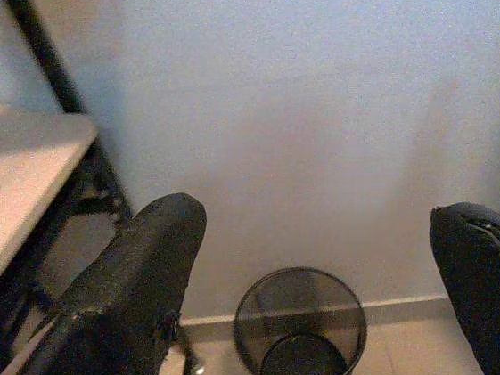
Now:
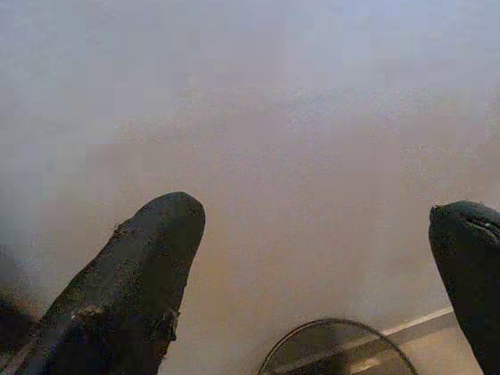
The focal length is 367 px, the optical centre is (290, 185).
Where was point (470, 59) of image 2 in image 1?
[391, 69]
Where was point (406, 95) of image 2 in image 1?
[352, 85]
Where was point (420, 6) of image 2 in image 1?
[354, 34]
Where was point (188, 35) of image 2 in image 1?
[230, 33]
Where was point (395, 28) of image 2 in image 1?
[340, 44]
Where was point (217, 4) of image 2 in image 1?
[245, 20]
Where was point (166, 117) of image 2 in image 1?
[213, 74]
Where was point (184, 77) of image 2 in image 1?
[225, 54]
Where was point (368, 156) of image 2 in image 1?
[330, 123]
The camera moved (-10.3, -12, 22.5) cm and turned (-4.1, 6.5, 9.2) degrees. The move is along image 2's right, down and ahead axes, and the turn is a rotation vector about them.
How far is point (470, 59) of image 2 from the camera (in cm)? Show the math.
In image 1: (391, 69)
Lens distortion: small
Without the rotation = (391, 69) rotated by (4.1, -6.5, -9.2) degrees = (328, 31)
Shift in x = 328 - 470 = -142 px
Pixels from centre = 328 - 290 = 38 px
Depth = (focal length × move right - pixels from centre × move ahead) / shift = (367 × (-10.3) - 38 × 22.5) / (-142) = (-3780.1 - 855) / (-142) = -4635.1 / (-142) = 32.6 cm
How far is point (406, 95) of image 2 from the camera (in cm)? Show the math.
In image 1: (352, 85)
Lens distortion: small
Without the rotation = (352, 85) rotated by (4.1, -6.5, -9.2) degrees = (292, 52)
Shift in x = 292 - 406 = -114 px
Pixels from centre = 292 - 290 = 2 px
Depth = (focal length × move right - pixels from centre × move ahead) / shift = (367 × (-10.3) - 2 × 22.5) / (-114) = (-3780.1 - 45) / (-114) = -3825.1 / (-114) = 33.6 cm
